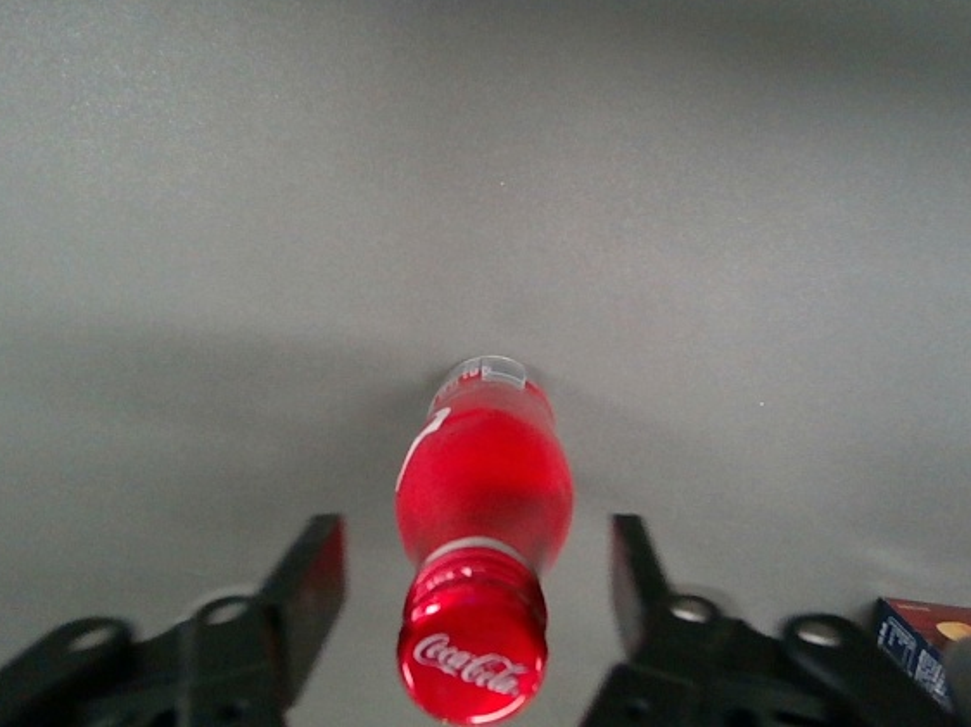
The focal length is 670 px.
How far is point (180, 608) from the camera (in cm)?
29.5
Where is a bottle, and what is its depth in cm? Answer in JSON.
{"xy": [486, 477], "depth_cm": 17.3}
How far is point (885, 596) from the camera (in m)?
0.306
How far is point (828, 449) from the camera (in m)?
0.299
